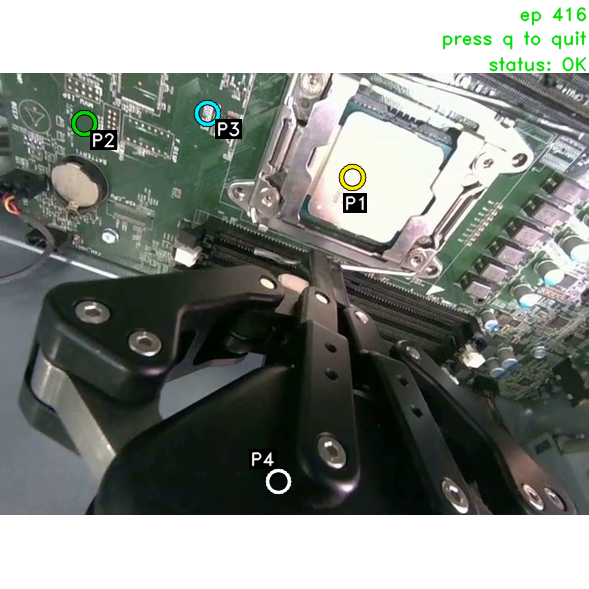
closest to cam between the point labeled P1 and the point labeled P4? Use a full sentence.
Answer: In this photo, of the point labeled P1 and the point labeled P4, the one closer to the camera is the point labeled P4.
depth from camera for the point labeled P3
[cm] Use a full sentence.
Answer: The depth at the point labeled P3 is 13.8 centimetres.
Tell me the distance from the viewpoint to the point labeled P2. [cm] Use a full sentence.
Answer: Along the camera's viewing axis, the point labeled P2 is 14.4 centimetres out.
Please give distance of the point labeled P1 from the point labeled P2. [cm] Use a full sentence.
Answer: Measured point to point, the point labeled P1 and the point labeled P2 are 10.9 centimetres apart.
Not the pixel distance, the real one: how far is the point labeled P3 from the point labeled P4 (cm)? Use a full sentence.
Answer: The vector from the point labeled P3 to the point labeled P4 has a length of 12.9 centimetres.
